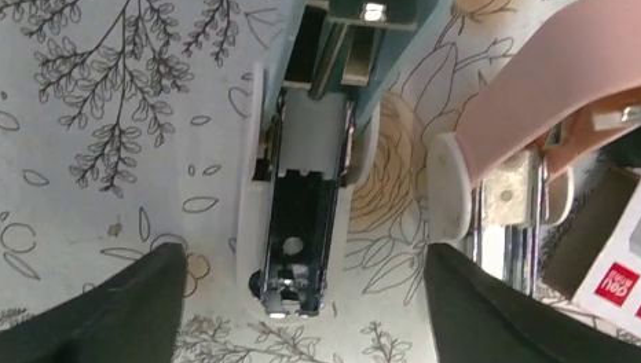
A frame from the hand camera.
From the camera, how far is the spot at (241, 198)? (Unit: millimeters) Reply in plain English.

That's 150mm.

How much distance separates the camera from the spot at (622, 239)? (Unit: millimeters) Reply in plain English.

Its depth is about 152mm.

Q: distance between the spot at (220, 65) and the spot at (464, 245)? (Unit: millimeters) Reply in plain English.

75mm

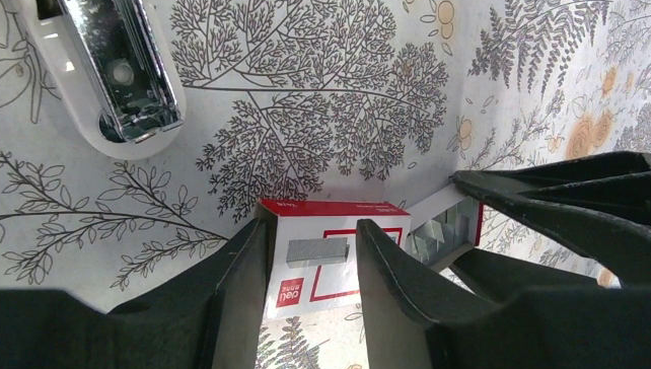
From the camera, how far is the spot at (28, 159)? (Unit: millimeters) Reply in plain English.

That's 103mm.

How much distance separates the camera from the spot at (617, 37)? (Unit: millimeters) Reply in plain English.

Its depth is about 311mm.

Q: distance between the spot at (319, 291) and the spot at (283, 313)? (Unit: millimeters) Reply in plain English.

16mm

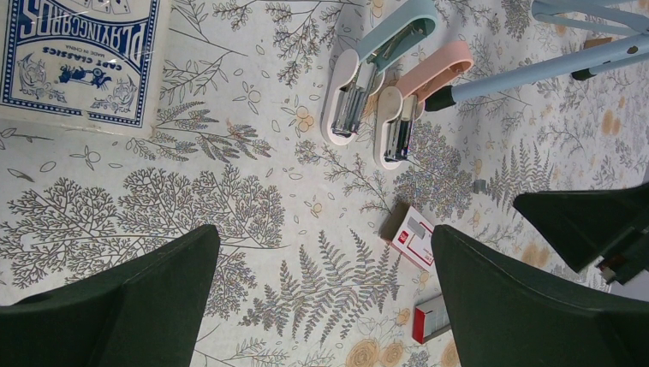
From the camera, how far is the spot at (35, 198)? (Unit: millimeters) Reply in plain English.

That's 184mm.

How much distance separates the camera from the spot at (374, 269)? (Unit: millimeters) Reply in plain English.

Its depth is about 326mm.

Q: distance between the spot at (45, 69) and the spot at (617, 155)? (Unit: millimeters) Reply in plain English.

760mm

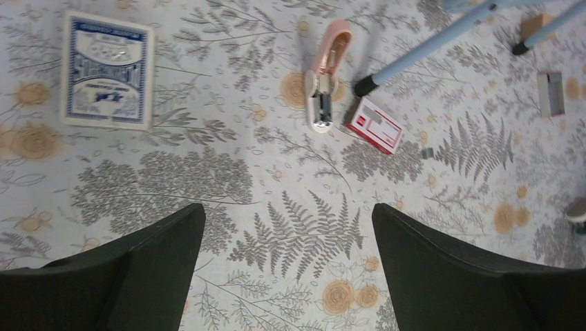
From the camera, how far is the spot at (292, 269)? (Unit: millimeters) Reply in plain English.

That's 321mm.

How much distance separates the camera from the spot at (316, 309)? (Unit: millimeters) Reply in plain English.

Its depth is about 331mm.

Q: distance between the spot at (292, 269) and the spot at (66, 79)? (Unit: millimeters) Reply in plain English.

268mm

